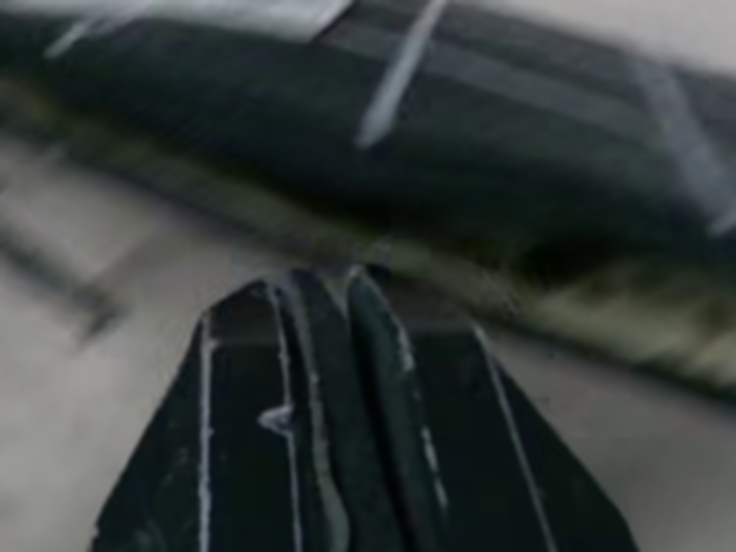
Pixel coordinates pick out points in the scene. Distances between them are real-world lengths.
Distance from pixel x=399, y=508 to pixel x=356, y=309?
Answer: 0.9 inches.
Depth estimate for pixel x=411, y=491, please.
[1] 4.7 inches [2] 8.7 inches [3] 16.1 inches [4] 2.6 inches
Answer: 4
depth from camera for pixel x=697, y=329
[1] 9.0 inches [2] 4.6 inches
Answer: 2
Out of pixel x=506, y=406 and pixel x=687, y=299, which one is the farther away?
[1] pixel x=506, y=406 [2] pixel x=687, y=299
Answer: 2
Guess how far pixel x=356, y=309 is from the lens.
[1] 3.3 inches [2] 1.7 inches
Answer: 1
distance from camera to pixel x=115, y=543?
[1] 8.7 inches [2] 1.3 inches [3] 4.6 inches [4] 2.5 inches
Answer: 4
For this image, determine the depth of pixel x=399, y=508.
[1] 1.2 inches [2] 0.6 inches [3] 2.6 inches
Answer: 3
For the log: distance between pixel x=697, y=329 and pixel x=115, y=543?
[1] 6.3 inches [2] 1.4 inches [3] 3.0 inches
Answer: 3
